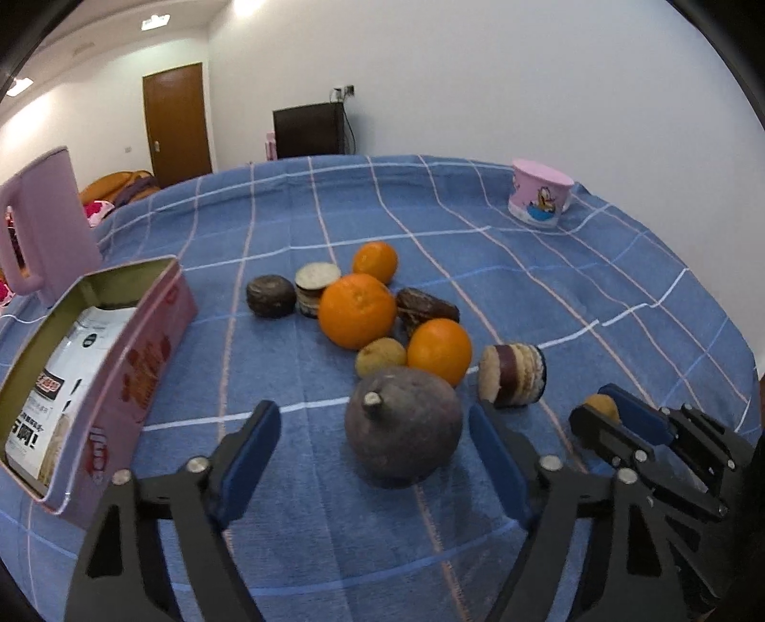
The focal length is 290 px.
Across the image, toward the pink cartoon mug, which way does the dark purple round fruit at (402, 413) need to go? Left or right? Right.
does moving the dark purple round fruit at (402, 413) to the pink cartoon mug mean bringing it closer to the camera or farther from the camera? Farther.
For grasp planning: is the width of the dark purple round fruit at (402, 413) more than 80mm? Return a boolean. False
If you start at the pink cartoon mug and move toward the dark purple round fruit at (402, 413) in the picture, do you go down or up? Down.
